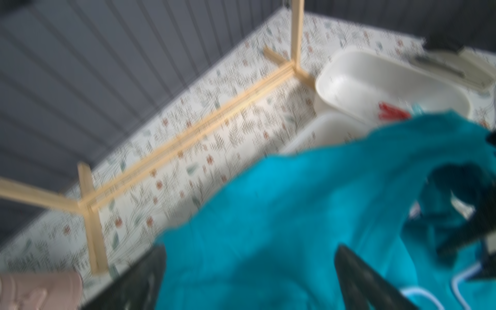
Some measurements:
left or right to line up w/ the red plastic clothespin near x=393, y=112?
Right
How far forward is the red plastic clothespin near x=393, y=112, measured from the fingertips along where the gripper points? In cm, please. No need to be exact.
30 cm
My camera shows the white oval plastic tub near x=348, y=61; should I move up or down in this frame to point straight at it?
Up
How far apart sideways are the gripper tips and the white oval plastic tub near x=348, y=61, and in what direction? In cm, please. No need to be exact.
23 cm to the right
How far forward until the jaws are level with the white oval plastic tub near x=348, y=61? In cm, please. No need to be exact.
37 cm
